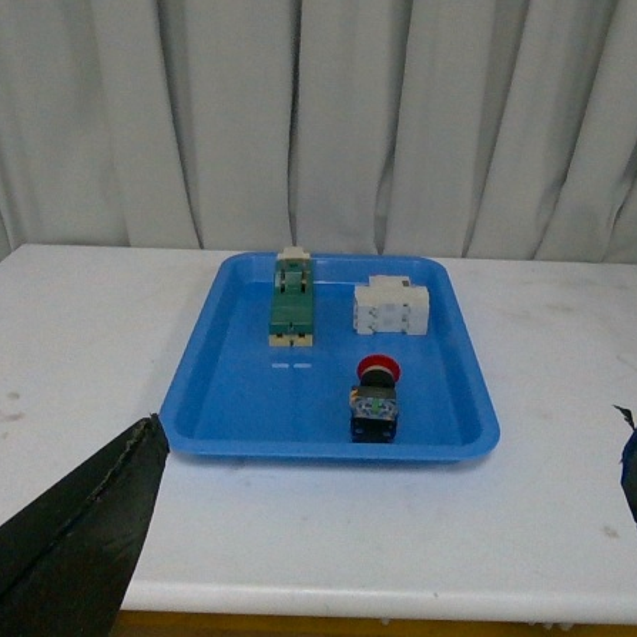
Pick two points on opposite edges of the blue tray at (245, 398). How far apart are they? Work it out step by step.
Physical size ≈ 25.9 cm
Edge pixels: (184, 353), (476, 361)
Size in pixels = √((476 - 184)² + (361 - 353)²) = 292 px
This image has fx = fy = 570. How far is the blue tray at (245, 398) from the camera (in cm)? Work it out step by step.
Depth = focal length · physical size / size in pixels = 570 · 25.9 / 292 = 50.6 cm
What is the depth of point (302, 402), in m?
0.501
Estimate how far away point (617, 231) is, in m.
0.723
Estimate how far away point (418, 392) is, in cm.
51.4
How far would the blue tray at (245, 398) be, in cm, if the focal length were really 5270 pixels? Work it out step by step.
Depth = focal length · physical size / size in pixels = 5270 · 25.9 / 292 = 467.4 cm
